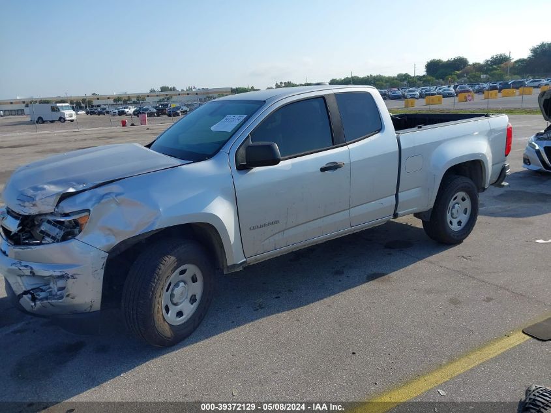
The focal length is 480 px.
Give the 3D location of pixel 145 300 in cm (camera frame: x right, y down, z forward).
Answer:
(-94, 68, 347)

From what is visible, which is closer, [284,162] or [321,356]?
[321,356]

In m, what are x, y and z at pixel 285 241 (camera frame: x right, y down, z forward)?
(0.09, 0.32, 4.35)

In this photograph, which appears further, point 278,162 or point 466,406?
point 278,162

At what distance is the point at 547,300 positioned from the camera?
4.36 metres

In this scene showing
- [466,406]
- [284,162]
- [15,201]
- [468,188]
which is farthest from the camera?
[468,188]

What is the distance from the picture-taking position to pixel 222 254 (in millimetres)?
3953

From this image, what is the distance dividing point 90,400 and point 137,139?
19.7 m

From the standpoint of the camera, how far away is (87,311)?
3.41 m

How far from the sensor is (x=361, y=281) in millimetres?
4930

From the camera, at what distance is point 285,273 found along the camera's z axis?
523 cm

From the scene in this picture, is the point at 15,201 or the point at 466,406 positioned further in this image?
the point at 15,201

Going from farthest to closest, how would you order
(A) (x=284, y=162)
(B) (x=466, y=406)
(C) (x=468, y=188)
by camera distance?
(C) (x=468, y=188) > (A) (x=284, y=162) > (B) (x=466, y=406)

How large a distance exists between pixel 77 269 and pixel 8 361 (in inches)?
43.8

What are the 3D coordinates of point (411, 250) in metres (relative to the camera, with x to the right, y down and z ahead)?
(1.63, 0.53, 5.77)

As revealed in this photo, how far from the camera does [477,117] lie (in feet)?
19.6

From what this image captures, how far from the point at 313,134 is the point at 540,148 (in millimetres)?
6848

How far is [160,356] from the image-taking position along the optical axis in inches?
145

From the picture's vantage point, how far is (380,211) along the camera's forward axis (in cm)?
507

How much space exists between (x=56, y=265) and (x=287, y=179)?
1.96 m

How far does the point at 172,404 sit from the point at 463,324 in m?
2.41

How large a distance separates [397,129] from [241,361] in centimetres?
473

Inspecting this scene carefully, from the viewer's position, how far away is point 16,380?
3.45 m
